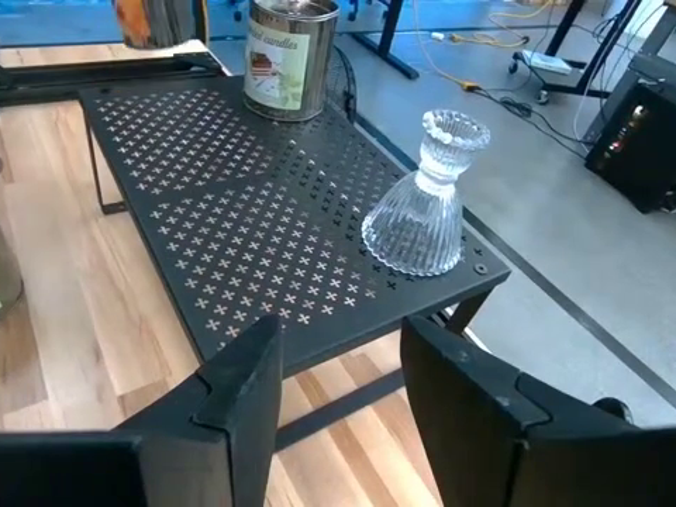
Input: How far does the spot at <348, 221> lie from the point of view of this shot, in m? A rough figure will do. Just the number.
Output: 0.32
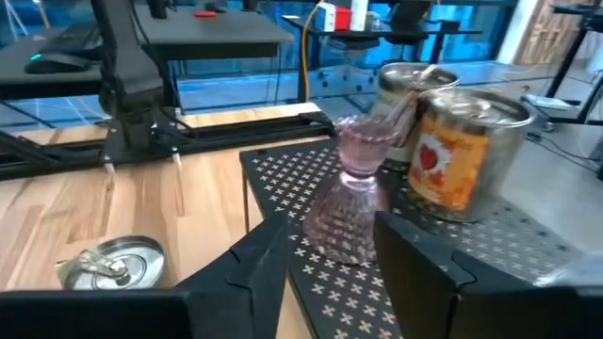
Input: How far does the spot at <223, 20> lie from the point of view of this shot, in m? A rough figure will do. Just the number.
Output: 0.98
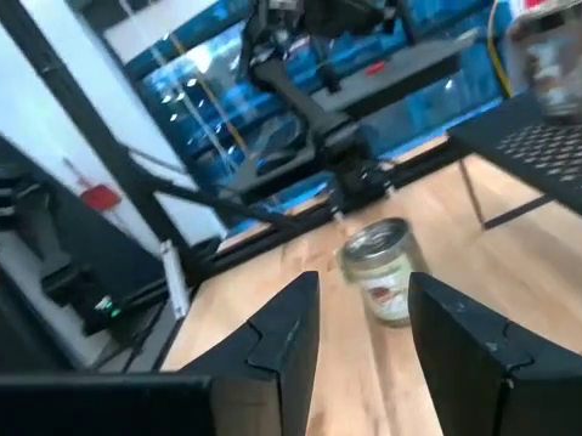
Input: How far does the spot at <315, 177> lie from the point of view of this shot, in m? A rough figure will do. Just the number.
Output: 1.07
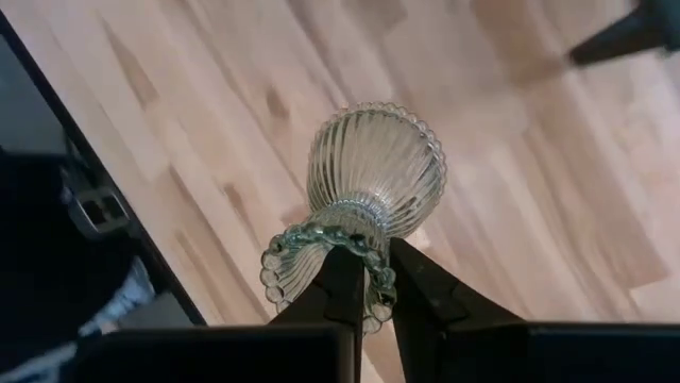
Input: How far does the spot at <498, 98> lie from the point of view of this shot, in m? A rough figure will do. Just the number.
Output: 0.29
